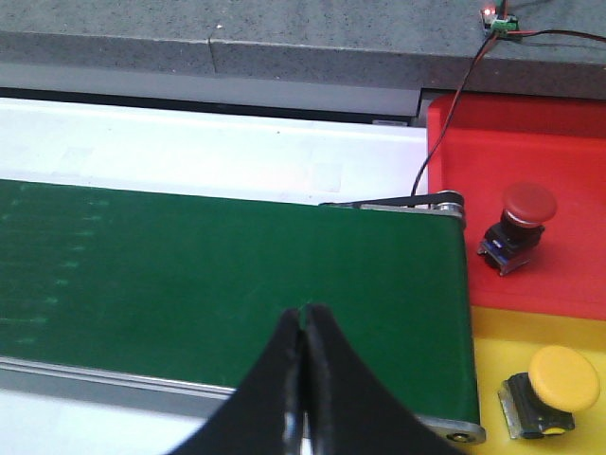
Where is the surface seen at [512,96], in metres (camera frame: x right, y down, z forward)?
(0.206, -0.121, 0.466)

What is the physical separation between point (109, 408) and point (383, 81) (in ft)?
1.246

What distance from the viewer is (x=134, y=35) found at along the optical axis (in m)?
0.484

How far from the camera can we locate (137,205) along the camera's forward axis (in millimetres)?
371

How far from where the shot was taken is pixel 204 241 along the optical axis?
0.347 meters

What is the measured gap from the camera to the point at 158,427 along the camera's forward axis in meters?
0.331

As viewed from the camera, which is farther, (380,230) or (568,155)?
(568,155)

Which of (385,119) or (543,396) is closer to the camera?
(543,396)

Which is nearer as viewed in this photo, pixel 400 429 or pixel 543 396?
pixel 400 429

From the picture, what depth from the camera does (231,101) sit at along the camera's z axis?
549mm

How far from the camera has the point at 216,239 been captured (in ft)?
1.141

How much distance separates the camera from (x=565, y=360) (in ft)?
0.888

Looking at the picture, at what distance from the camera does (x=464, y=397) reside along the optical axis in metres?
0.268

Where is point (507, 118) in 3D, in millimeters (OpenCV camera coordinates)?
(209, -104, 486)

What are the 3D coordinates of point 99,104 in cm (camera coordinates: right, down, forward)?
(-25.4, -13.9, 57.5)

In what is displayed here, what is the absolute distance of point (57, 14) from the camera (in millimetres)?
518

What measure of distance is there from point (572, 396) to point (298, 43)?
1.229 ft

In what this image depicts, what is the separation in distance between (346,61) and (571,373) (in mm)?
333

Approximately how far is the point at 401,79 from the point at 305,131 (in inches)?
4.70

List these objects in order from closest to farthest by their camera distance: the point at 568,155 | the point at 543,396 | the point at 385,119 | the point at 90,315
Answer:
the point at 543,396, the point at 90,315, the point at 568,155, the point at 385,119

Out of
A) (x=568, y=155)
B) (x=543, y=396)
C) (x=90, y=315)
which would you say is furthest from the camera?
(x=568, y=155)

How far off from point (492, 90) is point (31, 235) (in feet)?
1.407

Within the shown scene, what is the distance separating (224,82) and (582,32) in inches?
14.47
